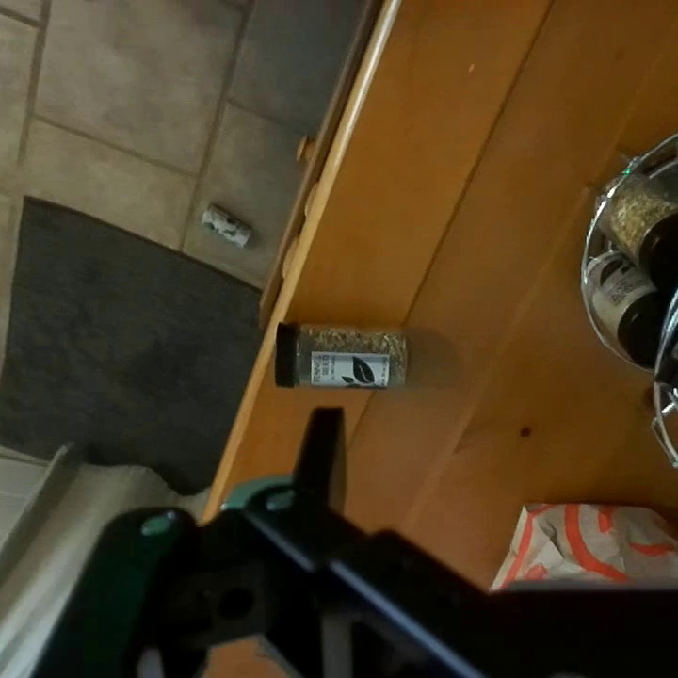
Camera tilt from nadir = 29°
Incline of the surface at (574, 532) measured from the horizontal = 87°
